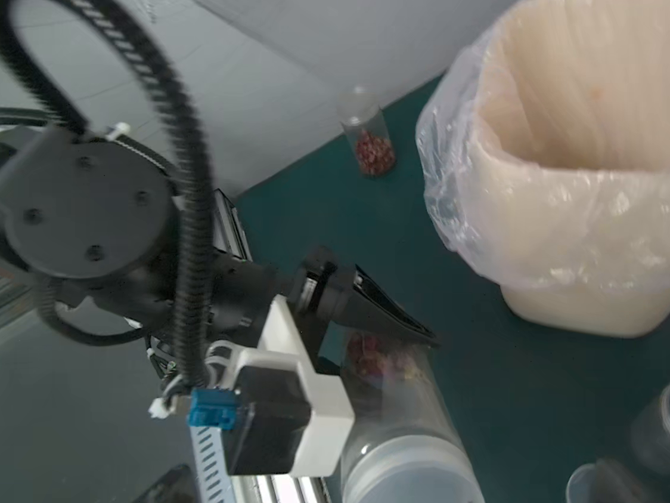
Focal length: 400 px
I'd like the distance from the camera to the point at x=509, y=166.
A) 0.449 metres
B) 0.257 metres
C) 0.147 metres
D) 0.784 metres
B) 0.257 metres
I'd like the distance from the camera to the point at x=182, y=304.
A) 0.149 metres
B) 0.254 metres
A) 0.149 metres
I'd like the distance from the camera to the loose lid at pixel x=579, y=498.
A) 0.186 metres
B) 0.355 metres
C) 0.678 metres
B) 0.355 metres
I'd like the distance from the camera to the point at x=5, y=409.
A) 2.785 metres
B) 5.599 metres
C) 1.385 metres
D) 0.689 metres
D) 0.689 metres
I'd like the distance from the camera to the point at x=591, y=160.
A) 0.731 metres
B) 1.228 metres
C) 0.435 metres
C) 0.435 metres
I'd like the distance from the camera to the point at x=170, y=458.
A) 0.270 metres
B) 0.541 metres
B) 0.541 metres
